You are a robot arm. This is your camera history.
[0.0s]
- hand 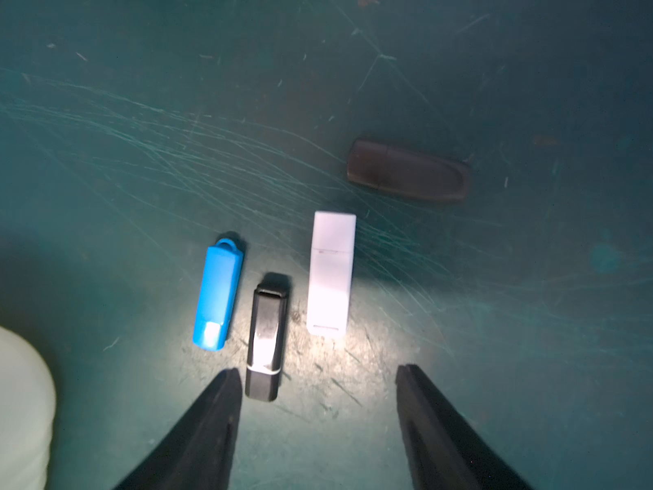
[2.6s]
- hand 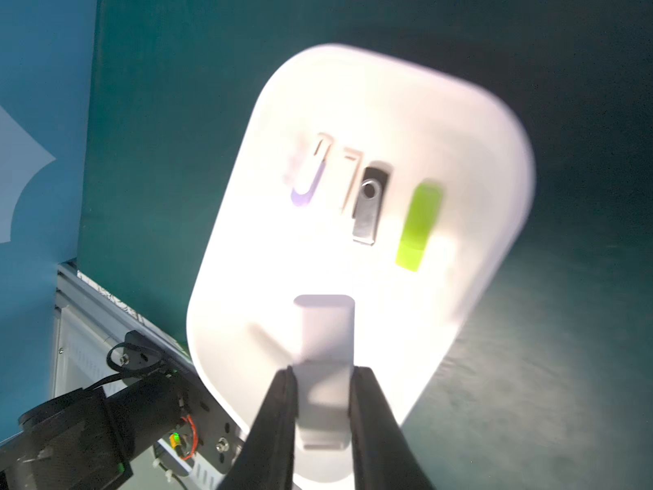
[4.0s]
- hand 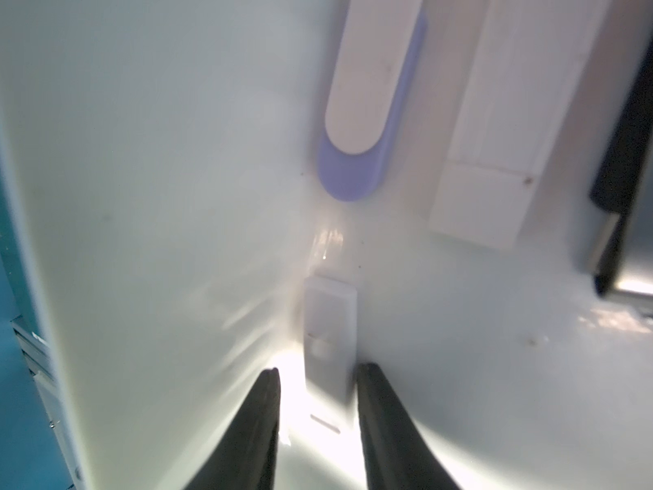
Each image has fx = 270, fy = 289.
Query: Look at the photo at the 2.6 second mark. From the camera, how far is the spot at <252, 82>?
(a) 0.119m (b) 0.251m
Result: b
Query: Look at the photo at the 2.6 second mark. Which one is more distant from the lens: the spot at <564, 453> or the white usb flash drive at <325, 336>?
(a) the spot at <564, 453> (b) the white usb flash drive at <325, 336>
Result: a
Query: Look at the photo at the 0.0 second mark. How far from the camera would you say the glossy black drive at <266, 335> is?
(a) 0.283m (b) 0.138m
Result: b
